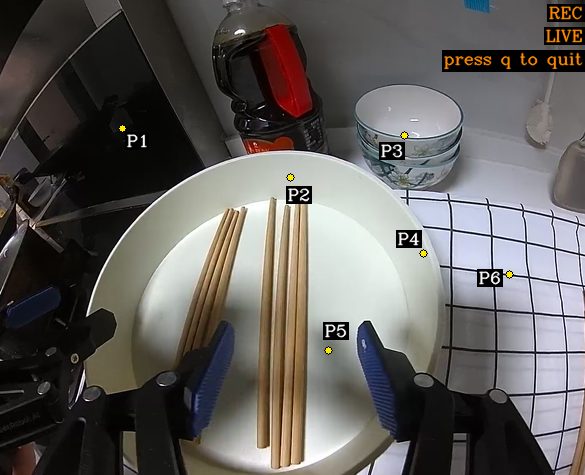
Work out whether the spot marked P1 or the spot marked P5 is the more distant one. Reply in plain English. The spot marked P1 is the more distant one.
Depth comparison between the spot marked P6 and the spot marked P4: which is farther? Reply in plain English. The spot marked P6 is more distant.
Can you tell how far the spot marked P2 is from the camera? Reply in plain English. It's 26.1 centimetres away.
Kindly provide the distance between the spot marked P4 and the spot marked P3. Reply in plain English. Roughly 15.9 centimetres in a straight line.
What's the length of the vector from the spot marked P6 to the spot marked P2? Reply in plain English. About 24.3 centimetres.
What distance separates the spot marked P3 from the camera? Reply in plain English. 25.1 centimetres or so.
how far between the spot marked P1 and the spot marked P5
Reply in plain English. It's about 38.0 centimetres.
